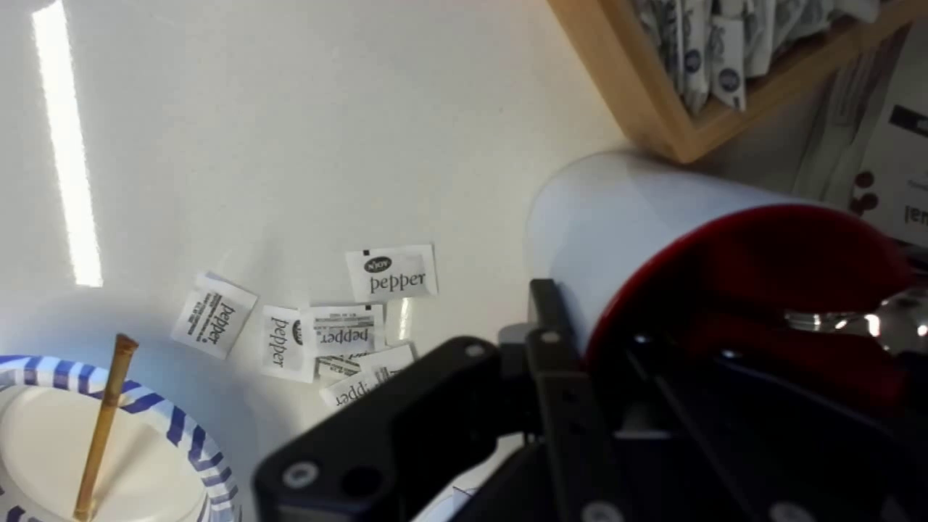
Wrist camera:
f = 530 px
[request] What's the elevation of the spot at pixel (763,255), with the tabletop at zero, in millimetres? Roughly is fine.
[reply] around 72 millimeters
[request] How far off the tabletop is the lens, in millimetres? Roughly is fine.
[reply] around 223 millimeters
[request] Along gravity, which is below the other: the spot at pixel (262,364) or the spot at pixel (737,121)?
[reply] the spot at pixel (262,364)
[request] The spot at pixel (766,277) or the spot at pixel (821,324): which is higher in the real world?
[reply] the spot at pixel (821,324)
